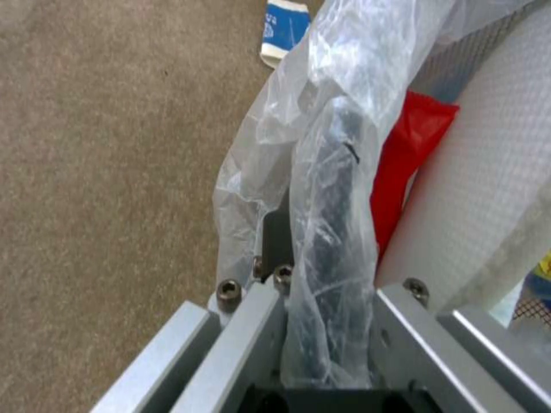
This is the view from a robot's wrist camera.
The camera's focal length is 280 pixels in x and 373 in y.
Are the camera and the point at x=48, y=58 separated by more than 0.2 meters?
Yes.
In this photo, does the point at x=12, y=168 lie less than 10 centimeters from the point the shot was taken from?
No.
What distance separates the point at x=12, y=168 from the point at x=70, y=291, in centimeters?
Approximately 12.4 centimeters.
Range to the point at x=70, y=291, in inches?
Approximately 11.6 inches.
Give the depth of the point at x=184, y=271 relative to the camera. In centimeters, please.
Approximately 33.8 centimeters.
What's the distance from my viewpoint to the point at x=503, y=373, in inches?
Approximately 2.6 inches.
